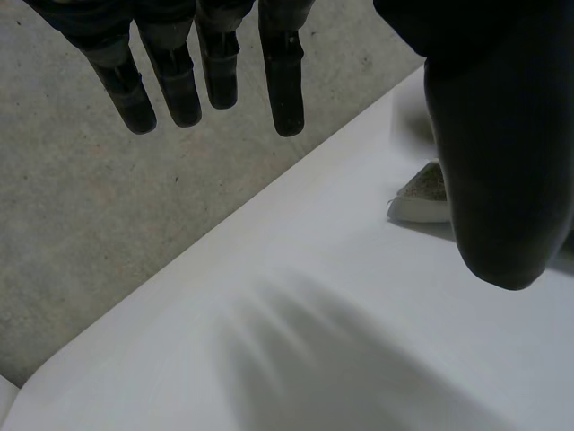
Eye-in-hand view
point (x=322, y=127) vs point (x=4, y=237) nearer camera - point (x=4, y=237)
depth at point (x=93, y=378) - 41.9 cm
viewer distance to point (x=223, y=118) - 57.7 cm
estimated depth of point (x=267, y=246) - 45.9 cm
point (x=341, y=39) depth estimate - 64.6 cm
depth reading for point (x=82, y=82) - 48.7 cm
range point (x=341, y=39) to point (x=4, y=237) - 62.5 cm
